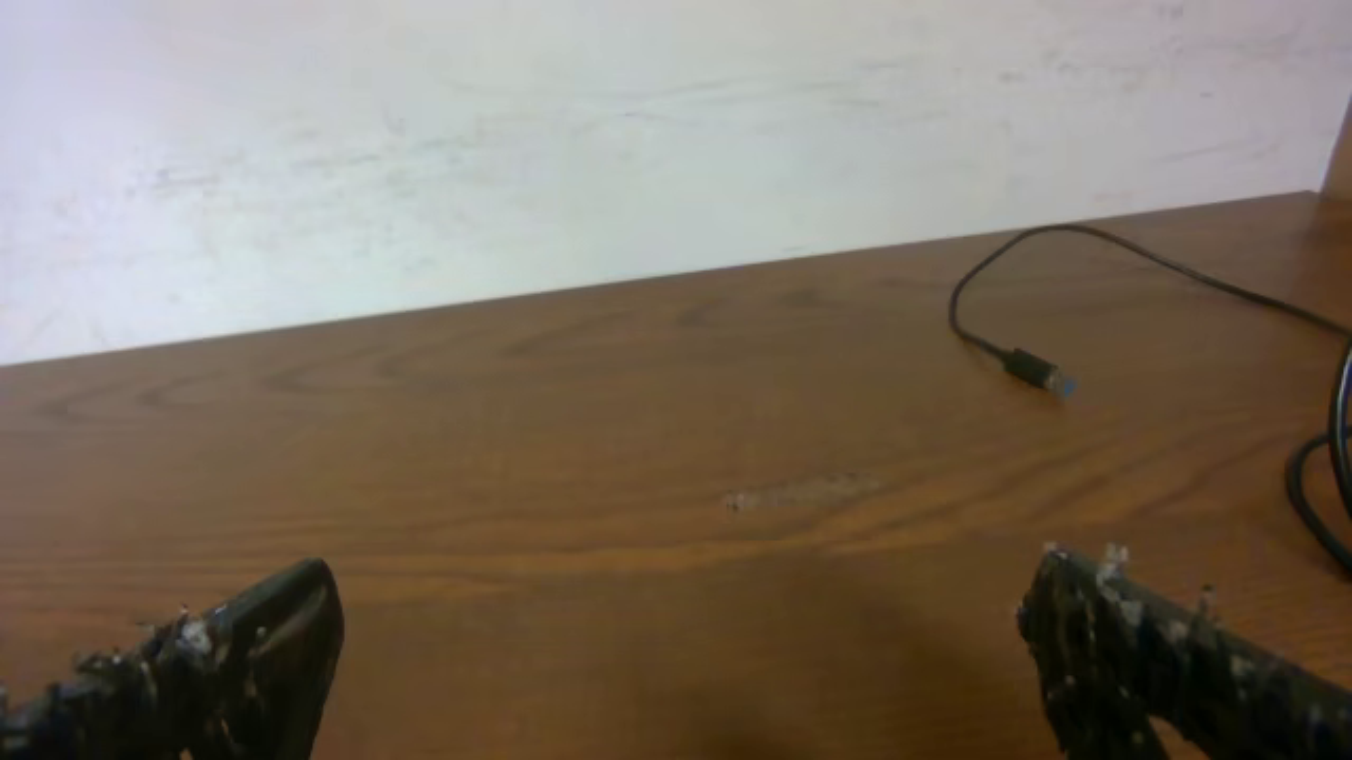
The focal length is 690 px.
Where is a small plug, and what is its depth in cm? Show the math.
Position in the image: (1029, 368)
Opposite edges: (1008, 357), (1072, 389)
Apparent span = √((1072 − 1008)² + (389 − 357)²) = 72 px
True span ≈ 4.0 cm
Distance = focal length × true span / apparent span = 690 × 4.0 / 72 = 38.3 cm
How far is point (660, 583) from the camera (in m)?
0.32
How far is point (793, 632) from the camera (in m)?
0.29
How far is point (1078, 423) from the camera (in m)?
0.38
